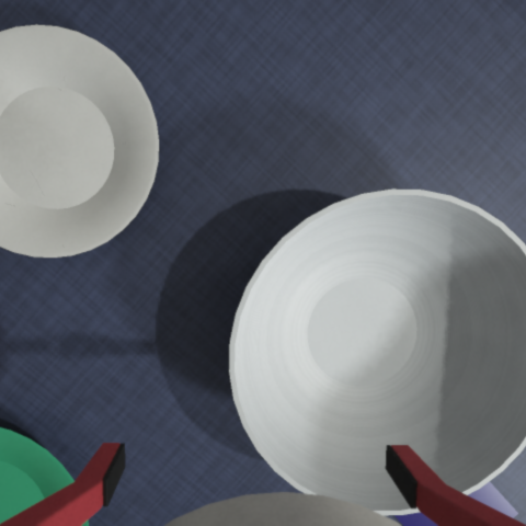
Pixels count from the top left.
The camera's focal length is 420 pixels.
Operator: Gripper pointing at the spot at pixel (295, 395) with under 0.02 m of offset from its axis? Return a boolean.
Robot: False
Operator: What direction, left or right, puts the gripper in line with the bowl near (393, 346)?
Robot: Right.
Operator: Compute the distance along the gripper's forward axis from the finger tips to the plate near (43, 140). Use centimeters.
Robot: Roughly 12.5 cm.
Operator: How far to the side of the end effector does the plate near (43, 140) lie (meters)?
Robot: 0.132 m to the left.
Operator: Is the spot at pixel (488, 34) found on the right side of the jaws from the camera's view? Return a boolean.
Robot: True
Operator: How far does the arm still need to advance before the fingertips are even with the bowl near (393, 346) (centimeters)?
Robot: Roughly 13.7 cm.
